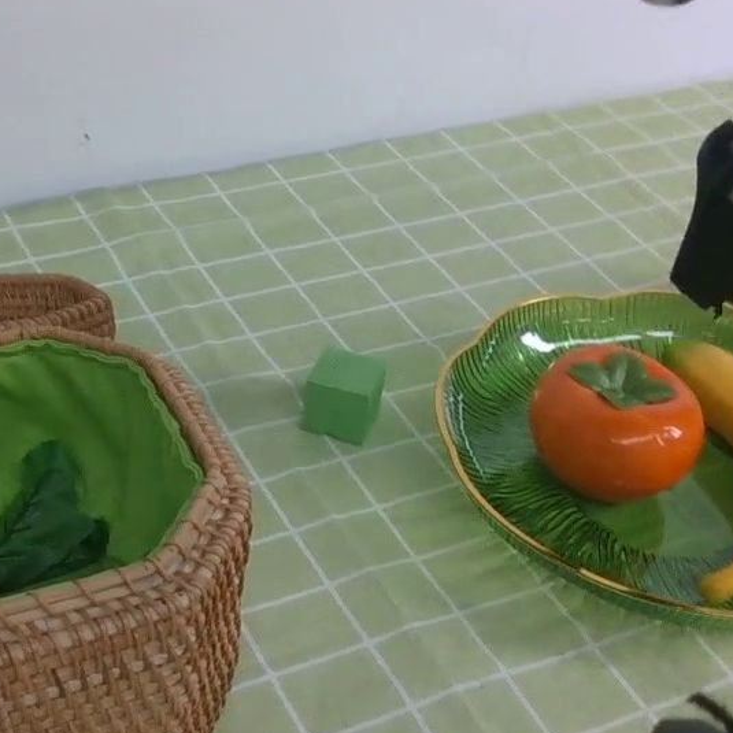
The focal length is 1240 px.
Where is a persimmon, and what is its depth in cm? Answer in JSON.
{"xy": [615, 414], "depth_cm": 56.9}
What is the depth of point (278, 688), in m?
0.528
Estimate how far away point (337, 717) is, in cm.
51.9
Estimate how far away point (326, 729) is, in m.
0.515
